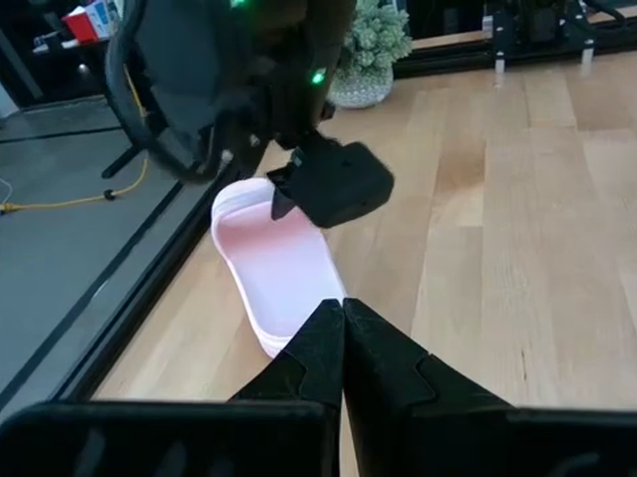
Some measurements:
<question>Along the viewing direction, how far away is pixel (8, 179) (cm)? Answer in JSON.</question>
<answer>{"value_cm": 323.7}</answer>
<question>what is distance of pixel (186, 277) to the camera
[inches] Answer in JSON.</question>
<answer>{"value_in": 17.0}</answer>
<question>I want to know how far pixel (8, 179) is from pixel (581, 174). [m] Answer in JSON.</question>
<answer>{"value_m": 3.905}</answer>
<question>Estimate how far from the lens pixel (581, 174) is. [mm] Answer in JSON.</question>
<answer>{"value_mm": 416}</answer>
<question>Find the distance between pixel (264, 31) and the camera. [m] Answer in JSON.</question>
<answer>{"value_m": 0.198}</answer>
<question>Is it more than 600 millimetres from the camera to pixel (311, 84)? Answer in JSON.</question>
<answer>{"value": false}</answer>
